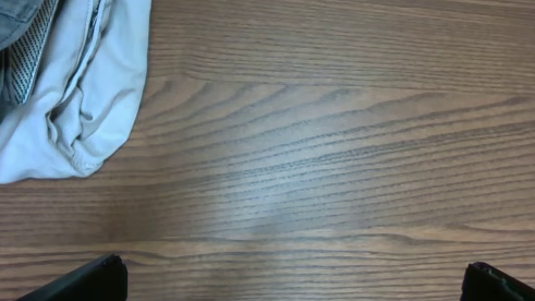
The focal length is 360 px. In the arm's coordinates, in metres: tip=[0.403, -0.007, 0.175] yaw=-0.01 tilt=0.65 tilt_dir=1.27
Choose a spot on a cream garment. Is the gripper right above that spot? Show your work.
Cream garment: pixel (53, 140)
Where the gripper would land: (243, 231)
Gap right in the image ≈ -0.123 m
Gap up in the image ≈ 0.059 m
Image right, in the arm's axes = (cos(yaw), sin(yaw)) = (cos(-0.01), sin(-0.01)) = (1.000, -0.010)
Image up, in the arm's axes = (-sin(yaw), cos(yaw)) = (0.010, 1.000)
Move = gap right × image right + gap up × image up = -0.123 × (1.000, -0.010) + 0.059 × (0.010, 1.000) = (-0.122, 0.060) m
New position = tip + move = (0.403, -0.007) + (-0.122, 0.060) = (0.281, 0.053) m
Length of the move = √((-0.122)² + 0.060²) = 0.136 m
Lined up (within 0.02 m)? 0.136 ≥ 0.02, so no
